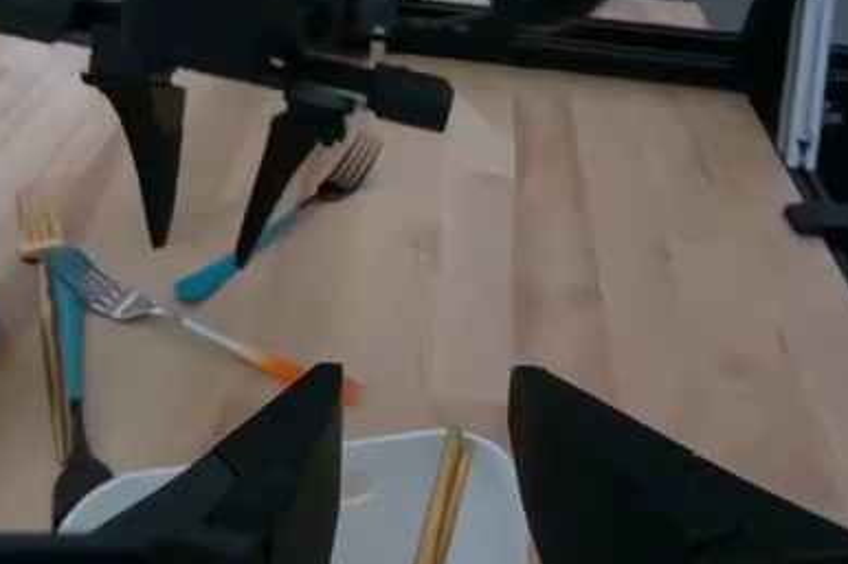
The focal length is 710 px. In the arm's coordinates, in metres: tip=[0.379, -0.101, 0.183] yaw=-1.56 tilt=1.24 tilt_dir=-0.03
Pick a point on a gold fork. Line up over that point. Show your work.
Gold fork: at (36, 253)
Going straight down, the gripper lands: below the image
Gap right in the image ≈ -0.181 m
Gap up in the image ≈ 0.245 m
Image right, in the arm's axes = (cos(yaw), sin(yaw)) = (cos(-1.56), sin(-1.56)) = (0.011, -1.000)
Image up, in the arm's axes = (-sin(yaw), cos(yaw)) = (1.000, 0.011)
Move = gap right × image right + gap up × image up = -0.181 × (0.011, -1.000) + 0.245 × (1.000, 0.011) = (0.243, 0.184) m
Goal = tip + move = (0.379, -0.101) + (0.243, 0.184) = (0.622, 0.083) m
Distance to move = √(0.243² + 0.184²) = 0.305 m
Lined up to begin with (within 0.02 m)? 0.305 ≥ 0.02, so no
